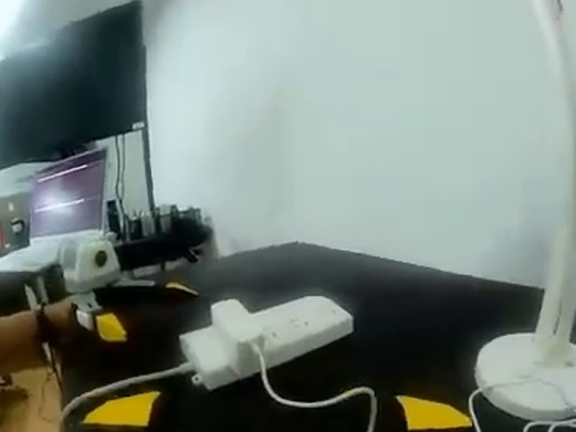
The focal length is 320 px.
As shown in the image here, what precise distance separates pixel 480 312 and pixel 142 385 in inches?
18.26

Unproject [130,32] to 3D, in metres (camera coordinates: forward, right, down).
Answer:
(0.648, -0.383, -0.471)

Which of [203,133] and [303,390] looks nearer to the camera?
[303,390]

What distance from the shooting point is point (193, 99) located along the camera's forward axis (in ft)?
5.21

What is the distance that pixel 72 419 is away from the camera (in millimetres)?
224

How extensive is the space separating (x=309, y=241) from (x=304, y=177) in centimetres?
19.6

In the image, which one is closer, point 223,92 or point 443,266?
point 443,266

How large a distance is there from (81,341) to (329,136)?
2.437ft

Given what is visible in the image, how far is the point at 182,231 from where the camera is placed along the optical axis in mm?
1522

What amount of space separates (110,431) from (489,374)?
31.3 centimetres

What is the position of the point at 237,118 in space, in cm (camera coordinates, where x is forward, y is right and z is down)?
(123.6, -19.6, -39.1)

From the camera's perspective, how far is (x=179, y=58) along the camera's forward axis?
5.603 ft

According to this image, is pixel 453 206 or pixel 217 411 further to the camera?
pixel 453 206

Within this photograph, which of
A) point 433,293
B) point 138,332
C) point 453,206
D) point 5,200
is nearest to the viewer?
point 138,332

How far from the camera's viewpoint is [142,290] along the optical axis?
1.365 feet

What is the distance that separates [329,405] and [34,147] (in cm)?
95.2

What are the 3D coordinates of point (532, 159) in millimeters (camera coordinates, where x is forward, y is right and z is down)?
(442, 423, -112)

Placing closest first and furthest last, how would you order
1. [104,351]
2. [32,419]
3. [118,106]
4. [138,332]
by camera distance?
[104,351], [138,332], [118,106], [32,419]

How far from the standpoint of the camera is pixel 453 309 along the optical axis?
1.421ft

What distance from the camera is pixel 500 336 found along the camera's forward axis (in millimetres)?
327

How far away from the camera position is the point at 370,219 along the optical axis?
778 millimetres

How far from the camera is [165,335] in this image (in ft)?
1.39

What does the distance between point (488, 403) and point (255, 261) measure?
66.3 cm
